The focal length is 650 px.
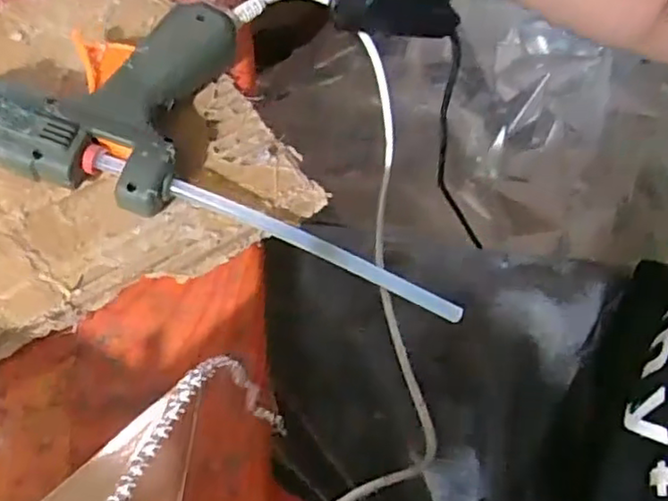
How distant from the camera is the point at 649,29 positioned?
1.193 ft

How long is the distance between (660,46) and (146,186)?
0.29 metres

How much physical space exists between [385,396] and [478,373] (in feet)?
0.19

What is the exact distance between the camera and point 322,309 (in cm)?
37.7

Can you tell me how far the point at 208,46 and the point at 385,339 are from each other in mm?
187

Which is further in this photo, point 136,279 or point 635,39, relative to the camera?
point 635,39

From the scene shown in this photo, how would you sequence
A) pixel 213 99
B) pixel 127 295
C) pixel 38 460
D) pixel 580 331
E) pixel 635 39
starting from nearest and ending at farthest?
1. pixel 38 460
2. pixel 127 295
3. pixel 213 99
4. pixel 635 39
5. pixel 580 331

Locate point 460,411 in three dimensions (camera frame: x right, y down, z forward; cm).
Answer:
(7.4, 9.4, 38.9)

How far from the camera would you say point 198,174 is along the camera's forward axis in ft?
0.99

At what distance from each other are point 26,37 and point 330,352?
0.781ft

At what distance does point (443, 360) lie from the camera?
39.0 cm

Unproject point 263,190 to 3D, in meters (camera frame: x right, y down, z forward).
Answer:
(-0.034, -0.029, 0.306)

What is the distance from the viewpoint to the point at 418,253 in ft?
1.40

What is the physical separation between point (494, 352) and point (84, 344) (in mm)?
240

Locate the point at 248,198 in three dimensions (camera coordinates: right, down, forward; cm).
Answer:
(-4.0, -2.5, 30.2)

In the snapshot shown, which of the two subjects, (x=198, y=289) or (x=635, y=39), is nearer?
(x=198, y=289)

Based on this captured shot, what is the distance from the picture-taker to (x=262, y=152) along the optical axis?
0.32 metres

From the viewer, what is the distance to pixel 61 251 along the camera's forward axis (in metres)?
0.28

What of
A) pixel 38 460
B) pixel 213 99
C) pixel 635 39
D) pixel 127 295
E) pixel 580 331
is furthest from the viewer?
pixel 580 331

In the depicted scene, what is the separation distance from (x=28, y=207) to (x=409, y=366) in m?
0.22

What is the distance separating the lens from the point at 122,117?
284 mm

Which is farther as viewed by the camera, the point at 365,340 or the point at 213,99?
the point at 365,340

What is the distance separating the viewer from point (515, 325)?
40.4cm
